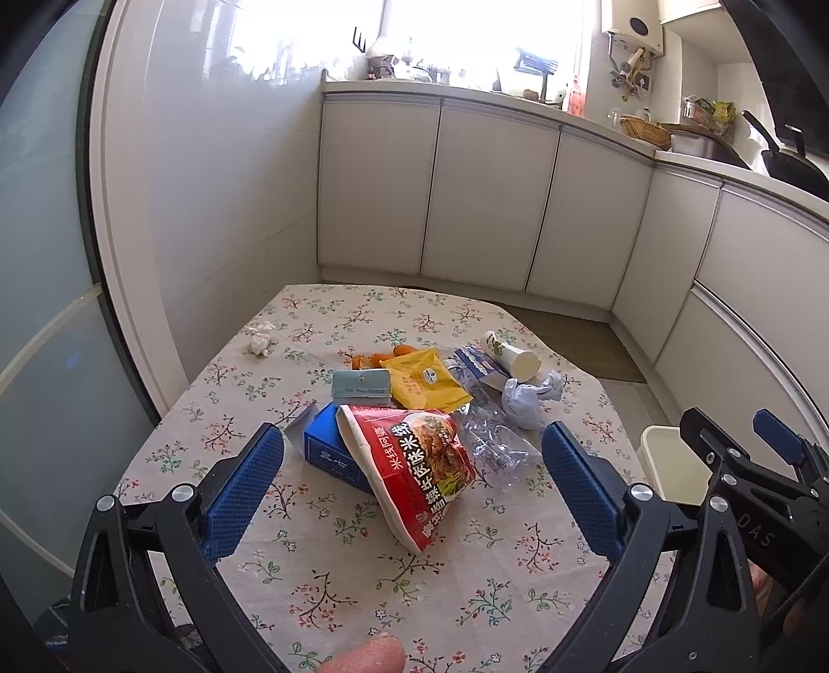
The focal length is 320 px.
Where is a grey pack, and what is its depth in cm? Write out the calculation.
Pixel: (360, 389)
Edges: (331, 387), (389, 387)
Size in pixels = 389 - 331 = 58 px
Actual size ≈ 5.2 cm
Depth = focal length · actual size / size in pixels = 320 · 5.2 / 58 = 28.7 cm
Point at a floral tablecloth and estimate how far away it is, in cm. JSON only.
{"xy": [363, 570], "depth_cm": 21.6}
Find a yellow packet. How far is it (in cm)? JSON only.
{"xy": [425, 381], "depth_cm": 36.7}
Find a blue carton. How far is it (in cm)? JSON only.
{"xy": [327, 451], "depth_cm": 28.2}
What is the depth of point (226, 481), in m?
0.071
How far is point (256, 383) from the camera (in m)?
0.386
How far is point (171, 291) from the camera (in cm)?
44.3
